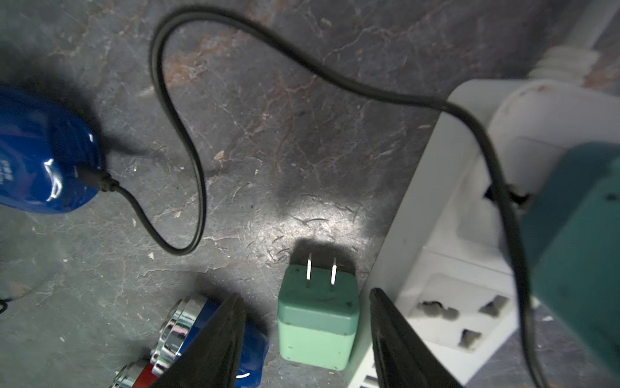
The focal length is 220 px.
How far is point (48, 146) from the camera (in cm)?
10.0
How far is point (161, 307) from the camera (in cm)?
16.7
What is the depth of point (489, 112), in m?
0.064
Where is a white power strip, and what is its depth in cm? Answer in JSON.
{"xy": [442, 271], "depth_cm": 8.2}
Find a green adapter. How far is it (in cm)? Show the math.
Location: (317, 298)
Edges: (278, 302), (357, 320)
Size in pixels = √((357 - 278)² + (320 - 302)²) = 81 px
Real size ≈ 4.0 cm
Depth = focal length × real size / size in pixels = 220 × 4.0 / 81 = 10.9 cm
